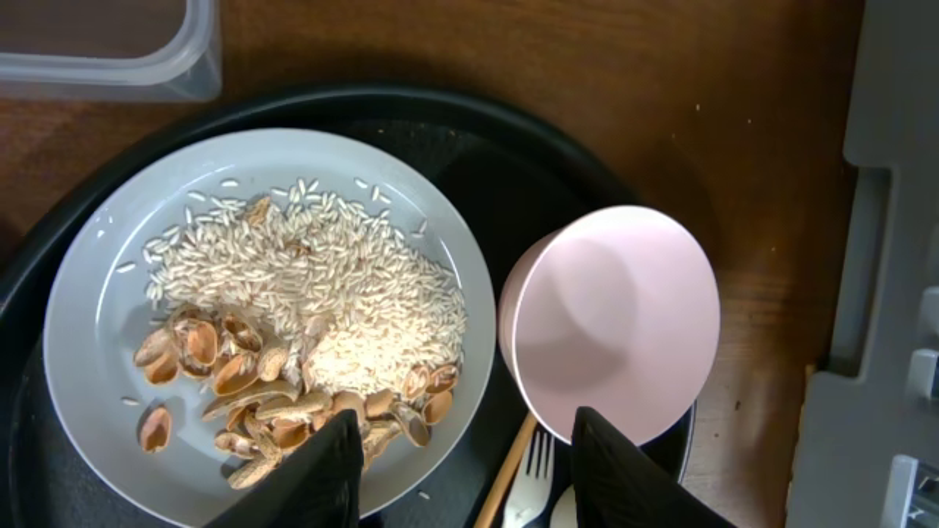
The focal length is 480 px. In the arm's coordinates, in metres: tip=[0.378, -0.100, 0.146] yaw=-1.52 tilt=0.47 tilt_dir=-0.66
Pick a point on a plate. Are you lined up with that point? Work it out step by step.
Plate: pixel (88, 307)
Where the gripper would land: (378, 306)
Error right in the picture ≈ -0.116 m
Error up in the picture ≈ 0.004 m
Picture right, in the arm's axes = (cos(yaw), sin(yaw)) = (cos(-1.52), sin(-1.52)) = (0.051, -0.999)
Picture up, in the arm's axes = (-sin(yaw), cos(yaw)) = (0.999, 0.051)
Move = error right · picture right + error up · picture up = -0.116 · (0.051, -0.999) + 0.004 · (0.999, 0.051) = (-0.002, 0.116) m
New position = tip + move = (0.378, -0.100) + (-0.002, 0.116) = (0.376, 0.016) m
Distance to move = √((-0.002)² + 0.116²) = 0.116 m
Lined up (within 0.02 m)? 0.116 ≥ 0.02, so no
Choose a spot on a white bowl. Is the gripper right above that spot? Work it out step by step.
White bowl: pixel (609, 323)
Where the gripper would land: (378, 306)
Error right in the picture ≈ 0.137 m
Error up in the picture ≈ -0.020 m
Picture right, in the arm's axes = (cos(yaw), sin(yaw)) = (cos(-1.52), sin(-1.52)) = (0.051, -0.999)
Picture up, in the arm's axes = (-sin(yaw), cos(yaw)) = (0.999, 0.051)
Move = error right · picture right + error up · picture up = 0.137 · (0.051, -0.999) + (-0.020) · (0.999, 0.051) = (-0.013, -0.138) m
New position = tip + move = (0.378, -0.100) + (-0.013, -0.138) = (0.365, -0.238) m
Distance to move = √((-0.013)² + (-0.138)²) = 0.139 m
Lined up (within 0.02 m)? 0.139 ≥ 0.02, so no
